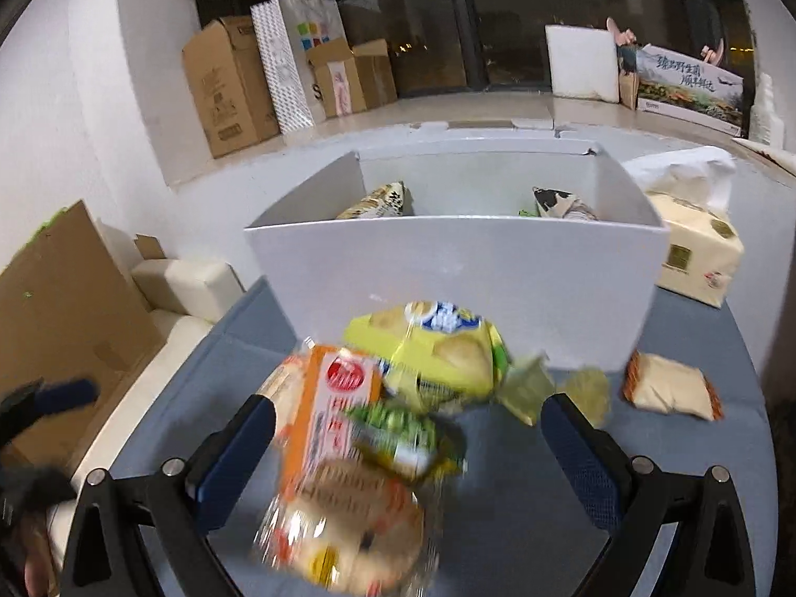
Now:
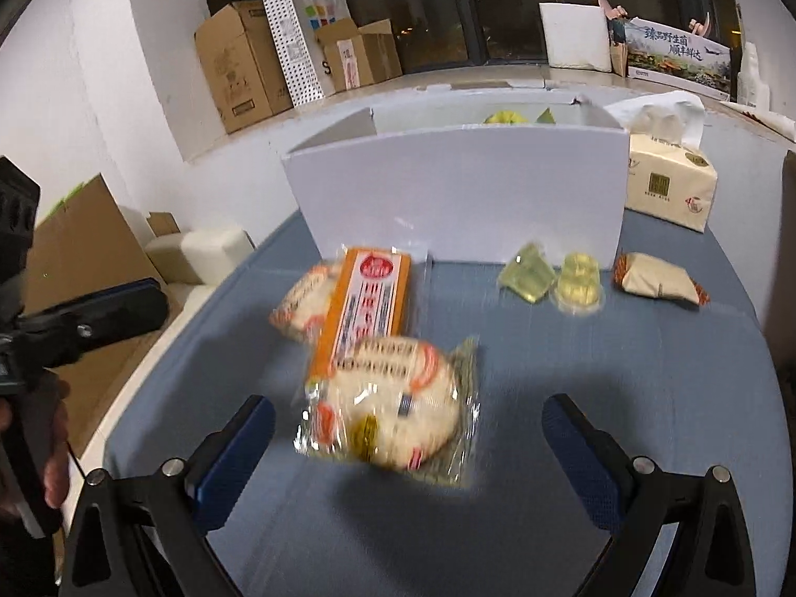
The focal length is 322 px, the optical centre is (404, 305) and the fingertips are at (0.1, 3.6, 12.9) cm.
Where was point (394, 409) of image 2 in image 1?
[355, 543]
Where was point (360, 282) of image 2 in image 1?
[328, 394]
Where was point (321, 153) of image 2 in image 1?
[291, 231]
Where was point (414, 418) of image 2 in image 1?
[375, 553]
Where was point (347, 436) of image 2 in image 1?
[305, 563]
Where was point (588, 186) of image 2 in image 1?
[607, 288]
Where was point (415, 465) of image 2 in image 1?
[374, 594]
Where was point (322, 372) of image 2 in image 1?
[284, 492]
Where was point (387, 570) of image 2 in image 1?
out of view
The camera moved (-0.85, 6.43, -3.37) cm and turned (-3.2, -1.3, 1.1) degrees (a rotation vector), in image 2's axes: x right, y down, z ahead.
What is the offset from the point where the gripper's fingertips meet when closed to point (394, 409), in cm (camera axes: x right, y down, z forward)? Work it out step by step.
Match in image 1: (355, 543)
Lens distortion: too large to triangulate
Estimated depth ≈ 16.1 cm
Right of the camera ≈ -0.5 cm
Down from the camera ≈ 5.4 cm
From the fingertips = (right, down, depth) − fingertips = (-0.5, 5.4, 16.1) − (0.1, 3.6, 12.9) = (-0.6, 1.8, 3.2) cm
Between the fingers? no
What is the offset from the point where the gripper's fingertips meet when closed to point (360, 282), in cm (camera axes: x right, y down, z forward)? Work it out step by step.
Match in image 1: (328, 394)
Lens distortion: small
With the camera's turn undone = (328, 394) rotated by (3.2, 1.3, -1.1) degrees = (338, 376)
Parallax in y = 376 − 282 = 94 px
Pixels from centre = 376 − 305 = 71 px
Depth = (focal length × move down − pixels from centre × move ahead) / parallax = (322 × 6.43 − 71 × (-3.37)) / 94 = (2070.46 − (-239.27)) / 94 = 2309.73 / 94 = 24.6 cm
Right of the camera = (x − centre x) × depth / focal length = (360 − 404) × 24.6 / 322 = -3.4 cm
Down from the camera = (y − centre y) × depth / focal length = (282 − 305) × 24.6 / 322 = -1.8 cm
From the fingertips = (right, down, depth) − fingertips = (-3.4, -1.8, 24.6) − (0.1, 3.6, 12.9) = (-3.5, -5.4, 11.7) cm
Between the fingers? no
